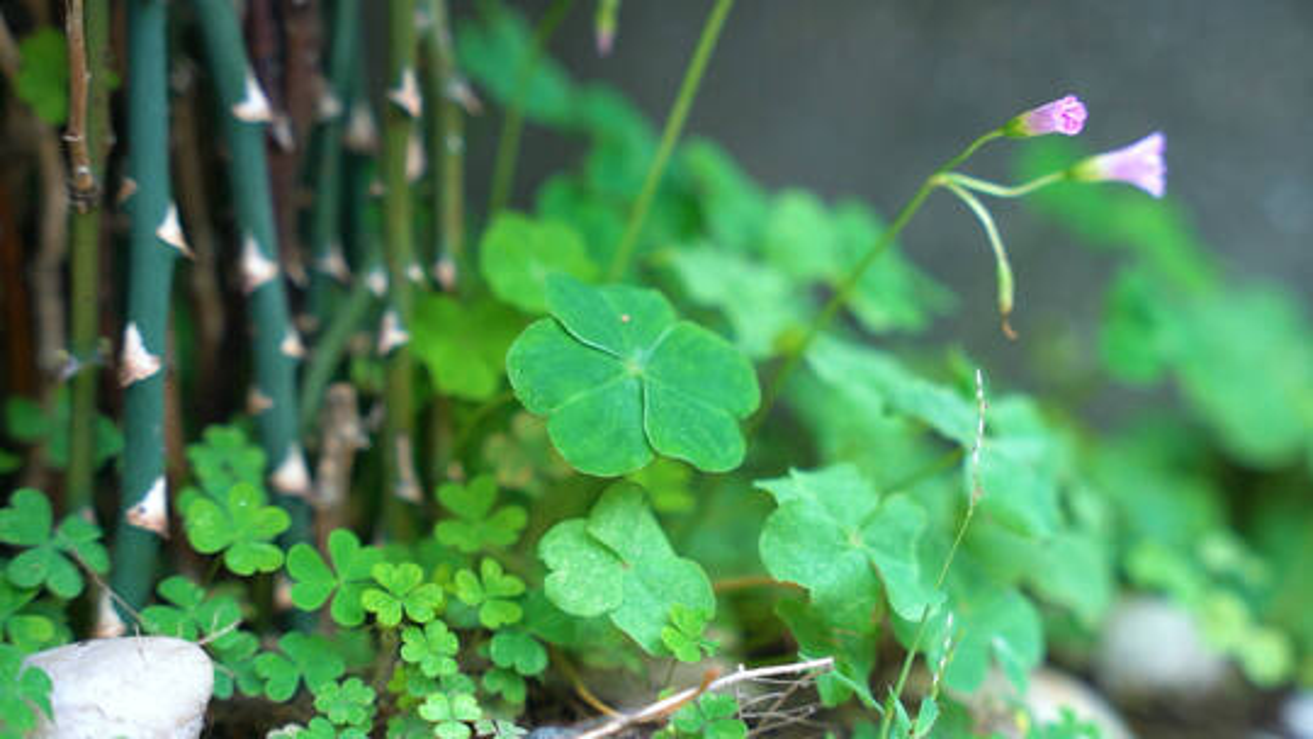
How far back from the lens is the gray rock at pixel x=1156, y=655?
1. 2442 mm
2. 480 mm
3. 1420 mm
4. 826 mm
2
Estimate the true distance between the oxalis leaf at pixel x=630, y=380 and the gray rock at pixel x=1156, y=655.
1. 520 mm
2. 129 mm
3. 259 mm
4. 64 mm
3
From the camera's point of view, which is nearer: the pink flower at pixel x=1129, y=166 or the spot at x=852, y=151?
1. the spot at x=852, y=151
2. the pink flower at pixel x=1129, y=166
2
